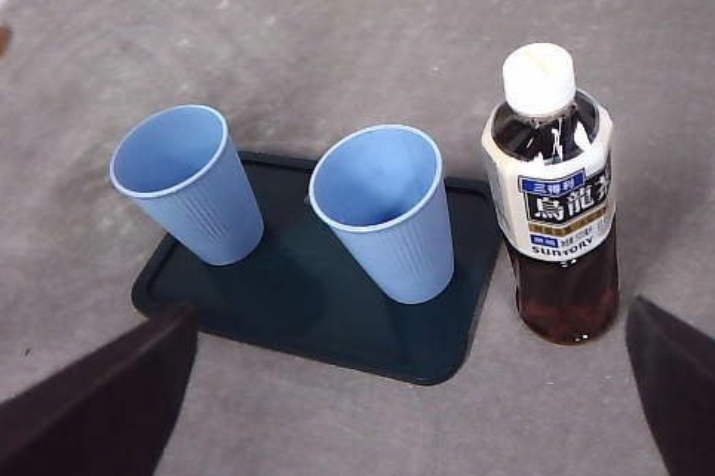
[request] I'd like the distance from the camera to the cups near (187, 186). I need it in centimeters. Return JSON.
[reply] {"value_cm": 43.6}
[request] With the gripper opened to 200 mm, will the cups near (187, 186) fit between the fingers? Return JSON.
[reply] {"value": true}
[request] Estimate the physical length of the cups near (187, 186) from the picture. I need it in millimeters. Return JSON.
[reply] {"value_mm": 120}
